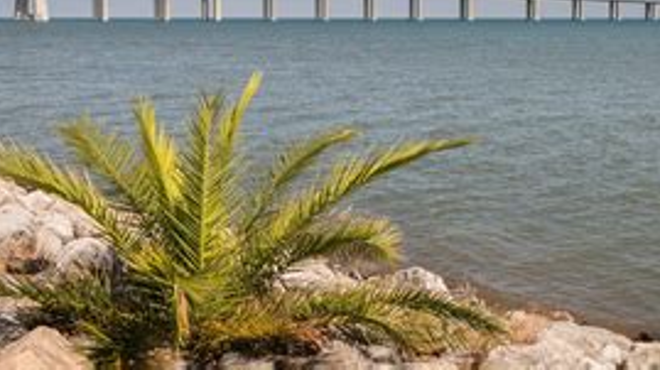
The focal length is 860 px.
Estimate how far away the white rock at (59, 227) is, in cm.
745.7
